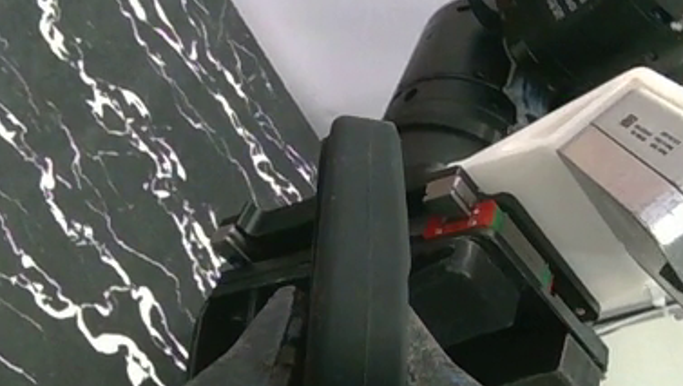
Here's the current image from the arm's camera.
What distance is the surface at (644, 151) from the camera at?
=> 0.16 m.
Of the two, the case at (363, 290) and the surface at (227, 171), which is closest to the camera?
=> The case at (363, 290).
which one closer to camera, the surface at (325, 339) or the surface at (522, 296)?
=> The surface at (325, 339).
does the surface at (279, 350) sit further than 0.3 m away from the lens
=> Nope.
